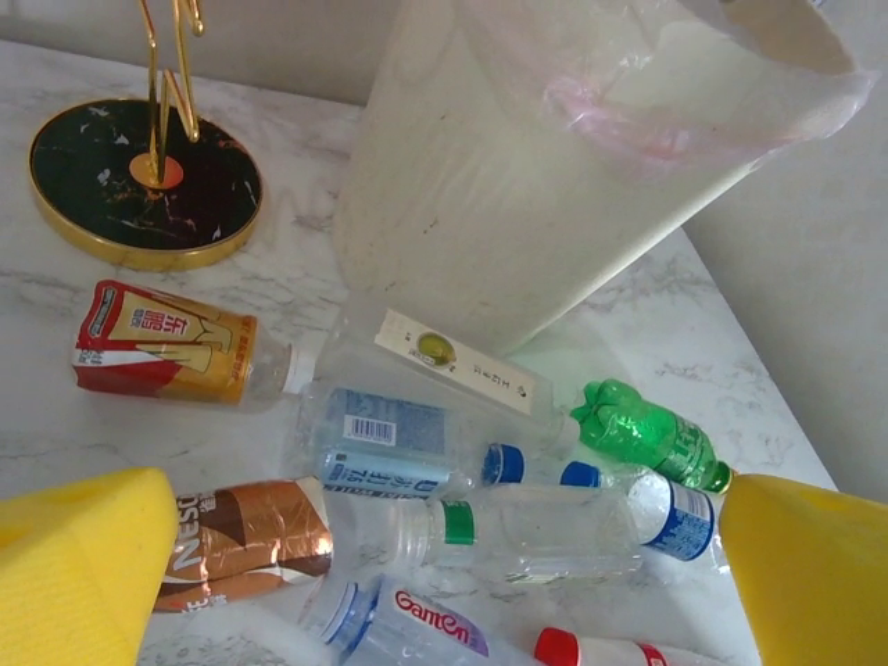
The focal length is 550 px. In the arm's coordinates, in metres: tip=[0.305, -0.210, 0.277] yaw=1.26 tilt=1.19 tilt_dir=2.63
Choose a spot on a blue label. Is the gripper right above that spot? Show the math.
Blue label: pixel (686, 534)
Going straight down, the gripper lands at: (228, 642)
Gap right in the image ≈ 0.304 m
Gap up in the image ≈ 0.082 m
Image right, in the arm's axes = (cos(yaw), sin(yaw)) = (cos(1.26), sin(1.26)) = (0.306, 0.952)
Image up, in the arm's axes = (-sin(yaw), cos(yaw)) = (-0.952, 0.306)
Move = gap right · image right + gap up · image up = 0.304 · (0.306, 0.952) + 0.082 · (-0.952, 0.306) = (0.015, 0.315) m
Target = tip + move = (0.305, -0.210) + (0.015, 0.315) = (0.320, 0.105) m
Distance to move = √(0.015² + 0.315²) = 0.315 m
Lined up (within 0.02 m)? 0.315 ≥ 0.02, so no
